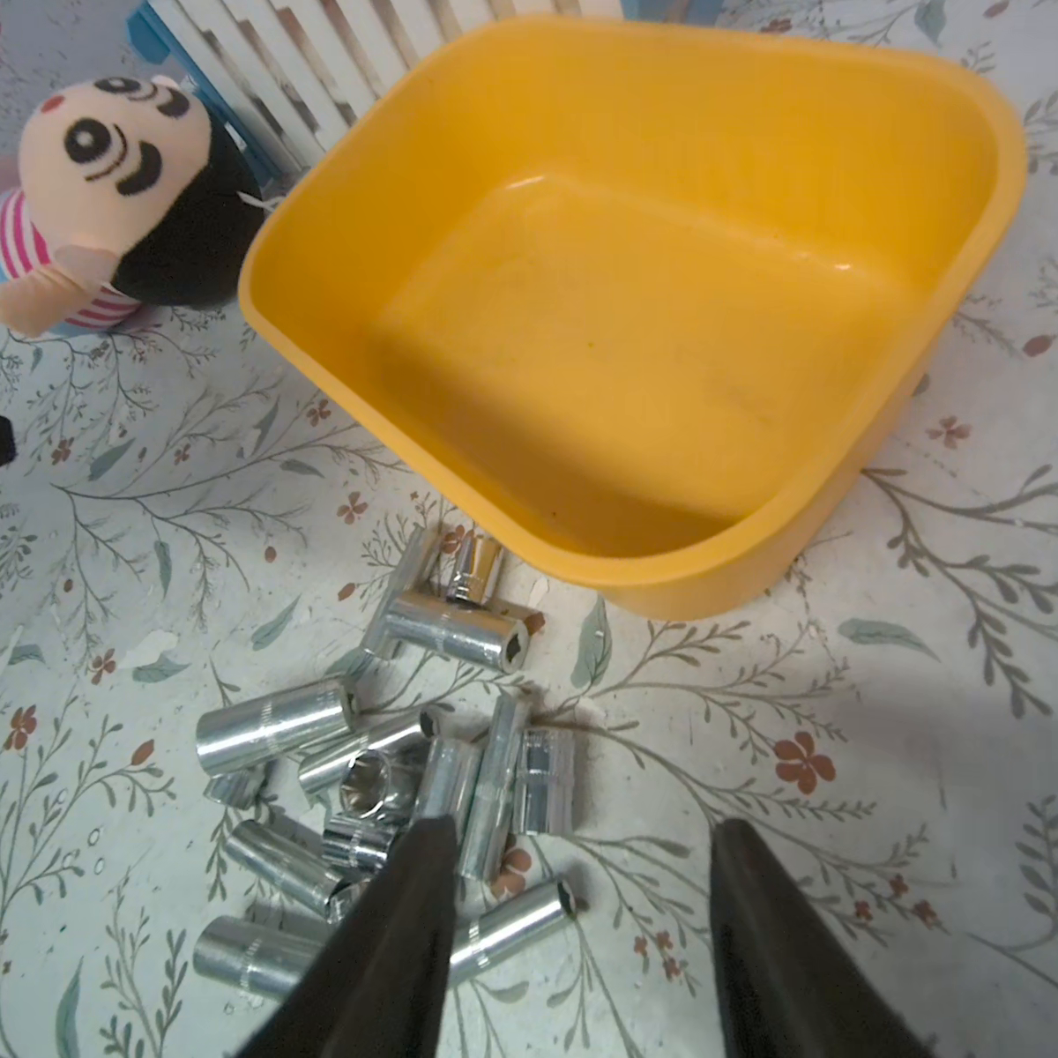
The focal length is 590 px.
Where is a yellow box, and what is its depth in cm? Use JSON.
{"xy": [623, 262], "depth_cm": 25.3}
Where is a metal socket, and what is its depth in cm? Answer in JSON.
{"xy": [271, 725], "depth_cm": 19.3}
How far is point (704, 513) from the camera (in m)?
0.20
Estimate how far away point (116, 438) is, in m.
0.34
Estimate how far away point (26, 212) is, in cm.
32.9
